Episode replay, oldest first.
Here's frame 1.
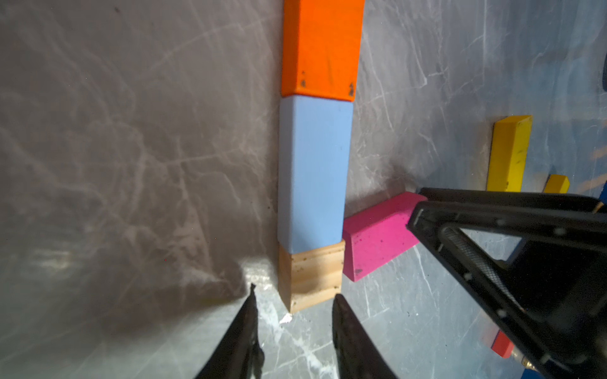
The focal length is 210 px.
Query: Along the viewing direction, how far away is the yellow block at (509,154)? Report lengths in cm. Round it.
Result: 17
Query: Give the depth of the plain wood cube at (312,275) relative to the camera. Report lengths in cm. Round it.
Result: 10
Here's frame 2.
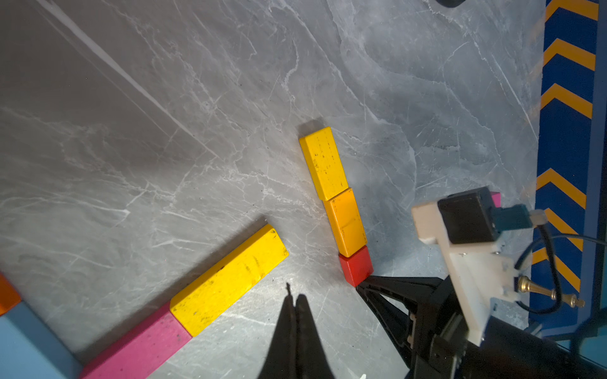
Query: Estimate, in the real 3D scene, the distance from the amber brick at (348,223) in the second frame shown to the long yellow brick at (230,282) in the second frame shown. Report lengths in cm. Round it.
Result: 12
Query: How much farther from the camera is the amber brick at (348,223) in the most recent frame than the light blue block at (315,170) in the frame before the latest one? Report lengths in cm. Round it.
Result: 12
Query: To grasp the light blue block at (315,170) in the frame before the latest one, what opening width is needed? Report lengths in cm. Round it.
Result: 3
